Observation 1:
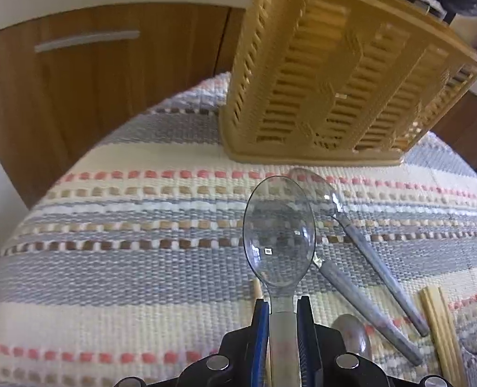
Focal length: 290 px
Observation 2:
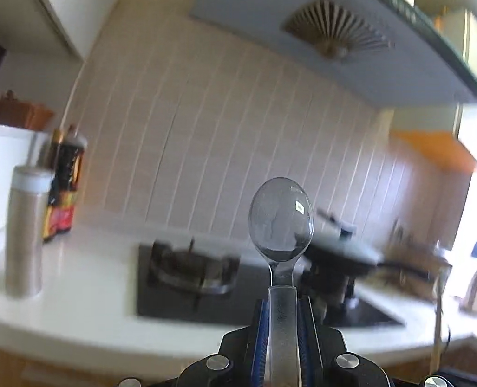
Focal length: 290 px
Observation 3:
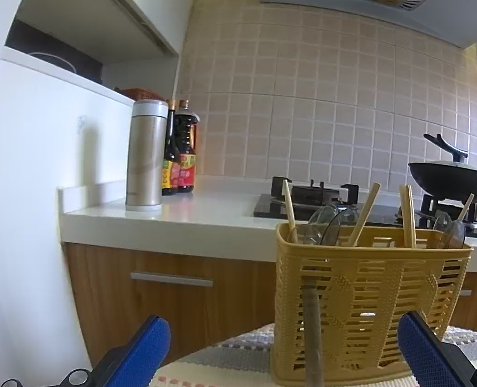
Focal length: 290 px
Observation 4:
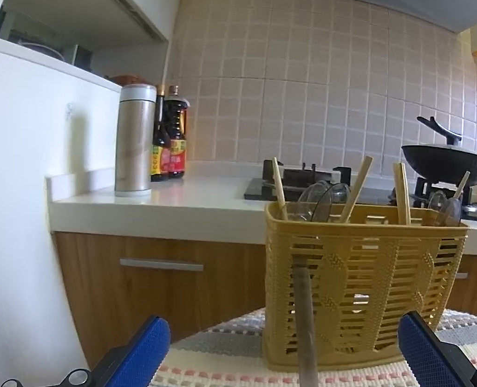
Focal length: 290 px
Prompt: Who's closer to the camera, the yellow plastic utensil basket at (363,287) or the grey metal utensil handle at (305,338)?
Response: The grey metal utensil handle

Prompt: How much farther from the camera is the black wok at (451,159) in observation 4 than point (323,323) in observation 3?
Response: 36.5 cm

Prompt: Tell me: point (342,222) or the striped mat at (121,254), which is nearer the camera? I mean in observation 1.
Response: The striped mat at (121,254)

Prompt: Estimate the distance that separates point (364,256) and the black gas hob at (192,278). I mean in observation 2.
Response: About 45.0 cm

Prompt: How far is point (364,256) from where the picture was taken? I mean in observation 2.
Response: About 69.6 cm

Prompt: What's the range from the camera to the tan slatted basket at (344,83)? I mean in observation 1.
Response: About 16.5 cm

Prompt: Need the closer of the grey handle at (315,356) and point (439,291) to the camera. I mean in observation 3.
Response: The grey handle at (315,356)

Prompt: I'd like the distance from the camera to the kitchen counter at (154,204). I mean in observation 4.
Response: About 41.6 cm

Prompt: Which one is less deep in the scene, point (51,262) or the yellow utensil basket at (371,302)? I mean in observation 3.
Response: The yellow utensil basket at (371,302)

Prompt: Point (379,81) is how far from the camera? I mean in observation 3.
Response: About 92.1 cm

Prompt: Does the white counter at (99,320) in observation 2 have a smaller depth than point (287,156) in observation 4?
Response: Yep

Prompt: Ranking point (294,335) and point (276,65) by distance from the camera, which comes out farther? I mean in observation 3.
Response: Point (276,65)

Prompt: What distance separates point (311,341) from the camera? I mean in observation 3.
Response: About 17.6 cm

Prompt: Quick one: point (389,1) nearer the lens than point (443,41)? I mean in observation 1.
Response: Nope

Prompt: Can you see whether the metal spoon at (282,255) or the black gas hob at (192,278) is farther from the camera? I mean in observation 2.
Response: The black gas hob

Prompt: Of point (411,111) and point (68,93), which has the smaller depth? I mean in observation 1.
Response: Point (411,111)

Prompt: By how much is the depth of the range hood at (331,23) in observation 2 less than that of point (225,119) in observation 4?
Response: 26.9 cm

